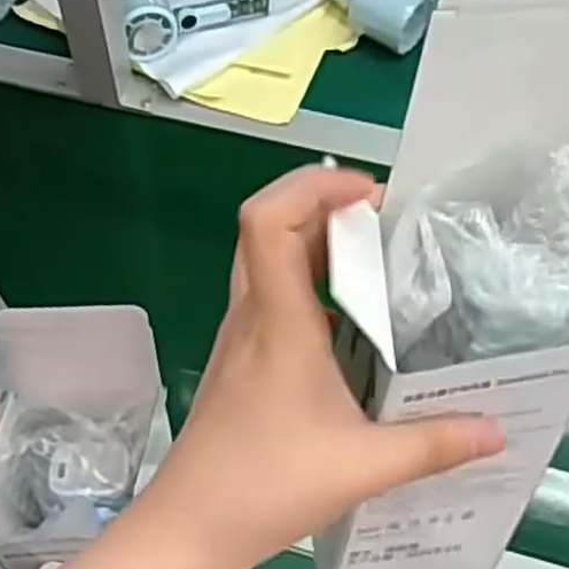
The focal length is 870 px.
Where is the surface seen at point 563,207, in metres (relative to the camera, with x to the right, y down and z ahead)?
(0.087, -0.024, 0.276)

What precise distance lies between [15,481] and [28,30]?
0.574 m

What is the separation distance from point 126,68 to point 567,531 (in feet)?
1.724

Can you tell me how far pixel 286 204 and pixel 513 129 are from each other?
0.258 feet

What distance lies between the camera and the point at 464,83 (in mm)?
261

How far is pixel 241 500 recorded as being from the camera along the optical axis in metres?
0.247

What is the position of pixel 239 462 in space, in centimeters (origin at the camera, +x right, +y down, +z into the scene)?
(-1.3, 5.1, 24.8)

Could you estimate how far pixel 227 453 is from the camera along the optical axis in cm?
25.0

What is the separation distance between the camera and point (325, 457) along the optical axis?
25.1 cm

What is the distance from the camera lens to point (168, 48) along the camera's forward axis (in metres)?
0.805

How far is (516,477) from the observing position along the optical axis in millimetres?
312

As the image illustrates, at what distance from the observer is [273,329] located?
25.2cm

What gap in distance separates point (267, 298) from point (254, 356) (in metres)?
0.018

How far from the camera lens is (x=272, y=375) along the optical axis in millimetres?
251

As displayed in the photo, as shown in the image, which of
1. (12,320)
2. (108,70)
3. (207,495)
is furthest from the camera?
(108,70)

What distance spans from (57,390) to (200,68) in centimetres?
46.0

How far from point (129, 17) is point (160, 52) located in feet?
0.137

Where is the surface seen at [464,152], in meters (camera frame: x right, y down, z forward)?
(0.055, -0.040, 0.271)

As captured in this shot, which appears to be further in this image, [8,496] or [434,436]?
[8,496]

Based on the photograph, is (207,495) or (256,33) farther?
(256,33)

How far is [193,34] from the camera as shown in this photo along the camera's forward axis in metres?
0.811

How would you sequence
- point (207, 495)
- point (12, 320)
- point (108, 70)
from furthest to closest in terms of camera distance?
1. point (108, 70)
2. point (12, 320)
3. point (207, 495)

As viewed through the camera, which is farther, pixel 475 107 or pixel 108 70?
pixel 108 70
